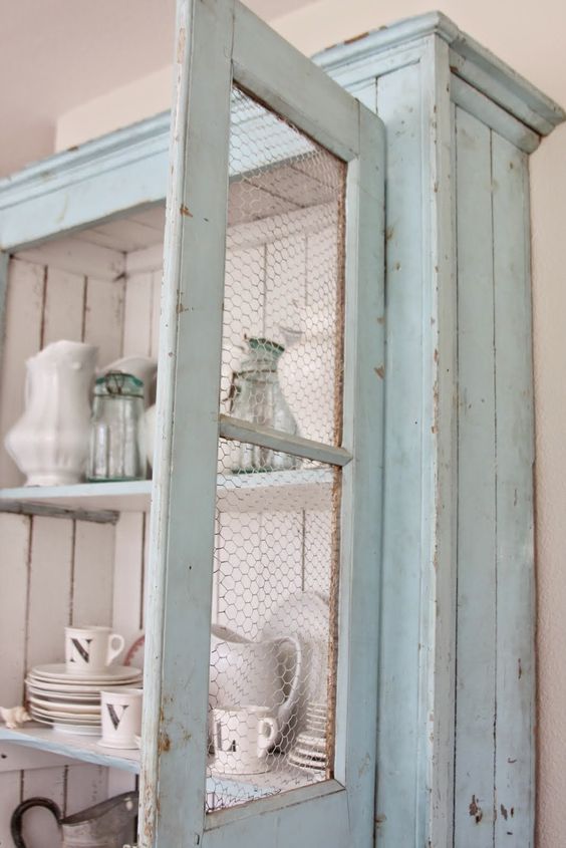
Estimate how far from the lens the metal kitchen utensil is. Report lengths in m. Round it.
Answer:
2.4
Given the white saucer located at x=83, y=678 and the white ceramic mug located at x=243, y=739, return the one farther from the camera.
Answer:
white saucer
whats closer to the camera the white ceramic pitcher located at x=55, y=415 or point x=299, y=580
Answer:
point x=299, y=580
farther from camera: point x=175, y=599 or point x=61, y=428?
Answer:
point x=61, y=428
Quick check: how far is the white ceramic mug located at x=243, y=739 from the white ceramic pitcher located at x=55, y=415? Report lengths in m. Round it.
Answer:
0.9
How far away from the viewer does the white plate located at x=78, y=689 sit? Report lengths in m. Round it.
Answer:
2.5
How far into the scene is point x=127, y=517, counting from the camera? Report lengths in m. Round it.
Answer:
2.8
